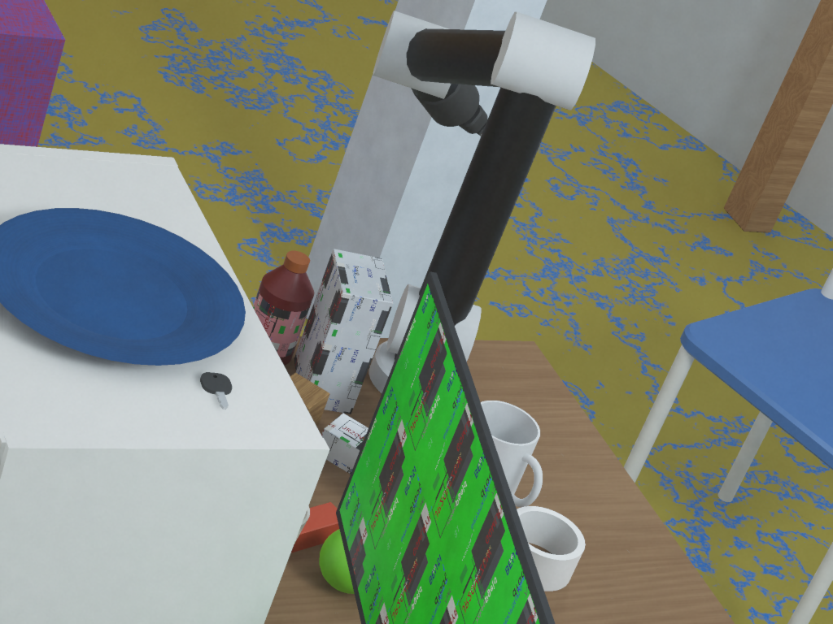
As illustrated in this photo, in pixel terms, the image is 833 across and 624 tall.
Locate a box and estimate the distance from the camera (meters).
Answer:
(344, 327), 2.462 meters

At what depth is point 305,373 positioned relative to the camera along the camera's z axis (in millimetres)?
2531

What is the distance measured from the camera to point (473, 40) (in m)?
2.462

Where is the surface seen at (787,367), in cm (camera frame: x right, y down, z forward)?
(59.1, 8.9, 330.0)

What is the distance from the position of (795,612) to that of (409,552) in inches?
57.54

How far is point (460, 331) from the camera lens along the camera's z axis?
2.551 meters

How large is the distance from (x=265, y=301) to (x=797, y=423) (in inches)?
40.07

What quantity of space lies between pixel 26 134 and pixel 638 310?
1.401 meters

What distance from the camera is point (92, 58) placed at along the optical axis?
14.522 feet

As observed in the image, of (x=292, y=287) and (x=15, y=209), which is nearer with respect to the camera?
(x=15, y=209)

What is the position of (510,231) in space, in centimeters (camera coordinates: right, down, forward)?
(19.9, -17.2, 438.5)

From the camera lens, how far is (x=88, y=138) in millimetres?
4136

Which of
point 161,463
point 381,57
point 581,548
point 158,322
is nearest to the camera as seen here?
point 161,463

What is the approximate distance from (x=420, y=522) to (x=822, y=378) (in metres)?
1.537

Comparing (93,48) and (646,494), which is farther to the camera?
(93,48)

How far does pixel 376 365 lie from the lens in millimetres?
2598

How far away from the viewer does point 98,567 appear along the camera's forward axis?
1.633 metres

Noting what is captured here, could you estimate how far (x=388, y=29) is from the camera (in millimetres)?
2629

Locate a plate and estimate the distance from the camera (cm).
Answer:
(116,287), 174.0 cm
